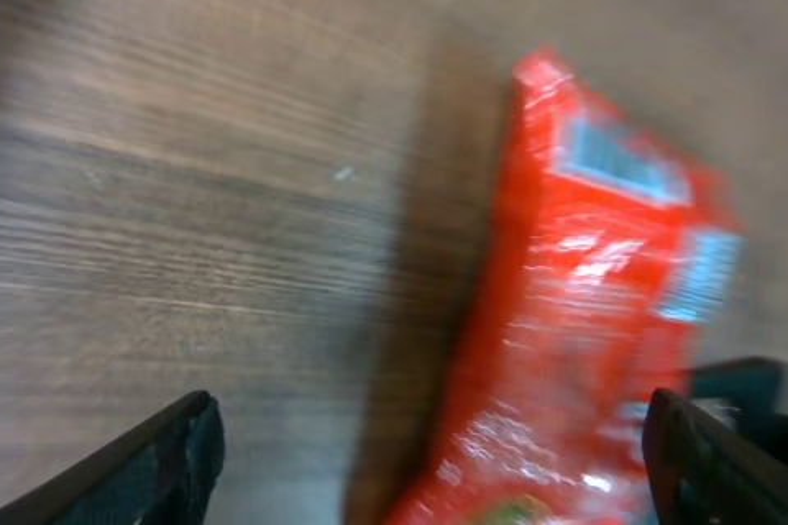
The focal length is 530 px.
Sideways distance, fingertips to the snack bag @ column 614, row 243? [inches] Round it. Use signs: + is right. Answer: +2
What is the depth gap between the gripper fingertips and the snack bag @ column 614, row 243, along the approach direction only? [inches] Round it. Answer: 2
